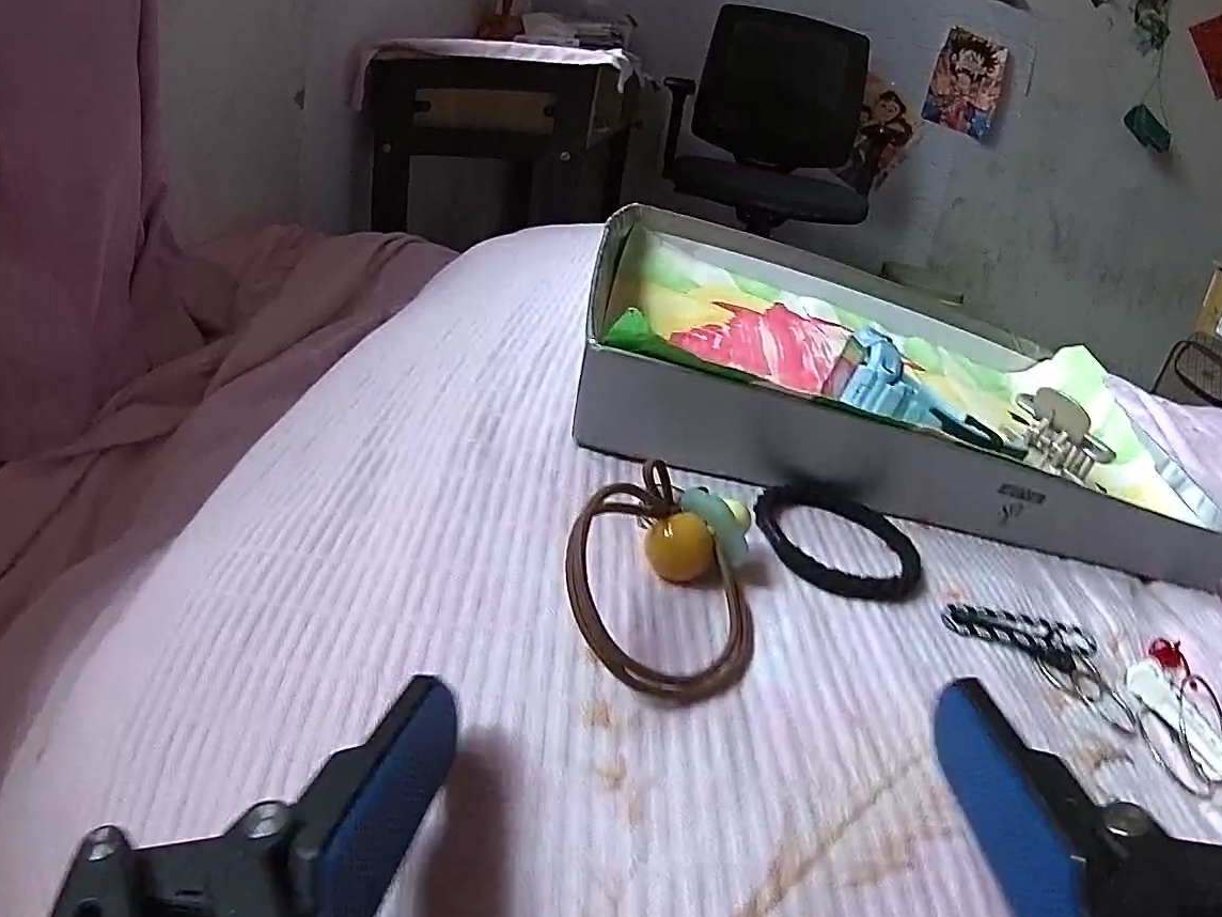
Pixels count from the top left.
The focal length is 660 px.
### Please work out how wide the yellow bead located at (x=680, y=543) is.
0.7 inches

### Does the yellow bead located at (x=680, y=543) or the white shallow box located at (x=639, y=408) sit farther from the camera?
the white shallow box

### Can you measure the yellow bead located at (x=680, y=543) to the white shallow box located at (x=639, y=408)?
2.2 inches

